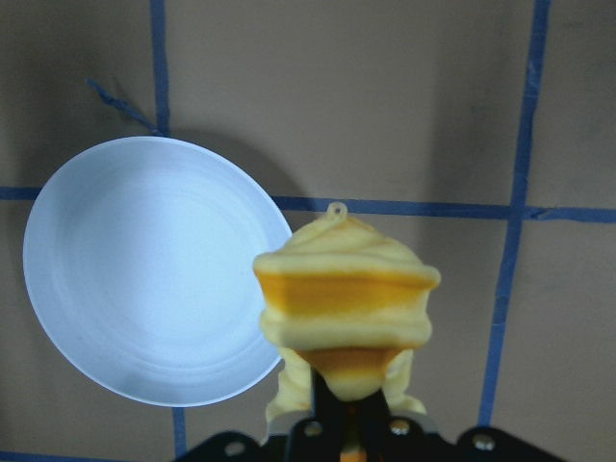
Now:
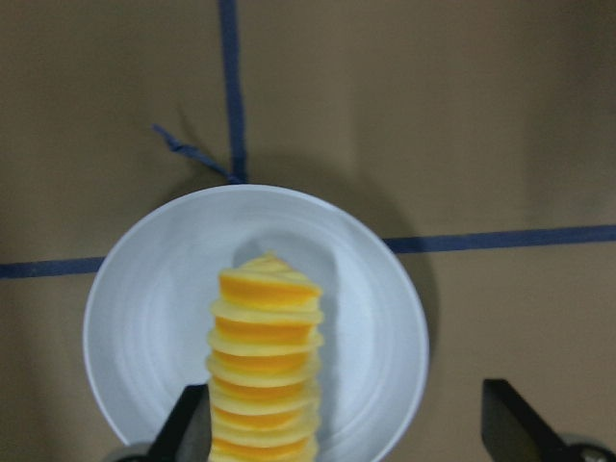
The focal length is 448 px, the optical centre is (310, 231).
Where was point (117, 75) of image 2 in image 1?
[63, 33]
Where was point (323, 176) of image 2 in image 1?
[233, 138]
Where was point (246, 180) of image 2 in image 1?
[168, 134]
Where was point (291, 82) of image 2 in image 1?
[209, 54]
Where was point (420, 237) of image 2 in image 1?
[311, 198]
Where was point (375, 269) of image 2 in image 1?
[268, 220]
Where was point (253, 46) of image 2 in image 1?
[179, 20]
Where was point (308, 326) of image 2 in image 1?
moved
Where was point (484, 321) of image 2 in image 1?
hidden
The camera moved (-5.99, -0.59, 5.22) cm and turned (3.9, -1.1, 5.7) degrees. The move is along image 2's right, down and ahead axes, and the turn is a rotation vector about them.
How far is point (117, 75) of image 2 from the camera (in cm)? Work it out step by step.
Same point in image 1: (63, 33)
Lens distortion: small
With the camera's turn undone = (63, 33) rotated by (-3.9, 1.1, -5.7) degrees = (64, 94)
Disparity in x = 64 - 117 = -53 px
Pixels from centre = 64 - 310 = -246 px
Depth = (focal length * move right - pixels from centre * move ahead) / disparity = (448 * (-5.99) - (-246) * 5.22) / (-53) = (-2683.52 - (-1284.12)) / (-53) = -1399.4 / (-53) = 26.4 cm
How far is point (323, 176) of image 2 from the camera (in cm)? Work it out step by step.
Same point in image 1: (233, 138)
Lens distortion: small
With the camera's turn undone = (233, 138) rotated by (-3.9, 1.1, -5.7) degrees = (235, 177)
Disparity in x = 235 - 323 = -88 px
Pixels from centre = 235 - 310 = -75 px
Depth = (focal length * move right - pixels from centre * move ahead) / disparity = (448 * (-5.99) - (-75) * 5.22) / (-88) = (-2683.52 - (-391.5)) / (-88) = -2292.02 / (-88) = 26.0 cm
